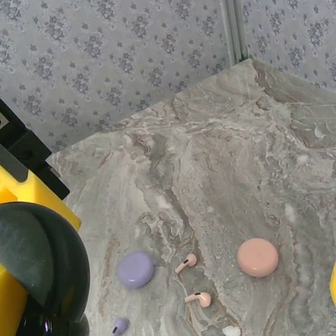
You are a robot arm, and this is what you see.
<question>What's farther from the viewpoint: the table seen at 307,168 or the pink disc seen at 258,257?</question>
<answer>The table lies farther out.</answer>
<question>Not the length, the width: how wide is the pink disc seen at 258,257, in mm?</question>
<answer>Around 49 millimeters across.</answer>
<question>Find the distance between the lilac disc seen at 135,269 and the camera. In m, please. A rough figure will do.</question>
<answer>0.43 meters or so.</answer>
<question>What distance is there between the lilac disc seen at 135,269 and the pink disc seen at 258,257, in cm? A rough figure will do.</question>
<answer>Somewhere around 16 centimeters.</answer>
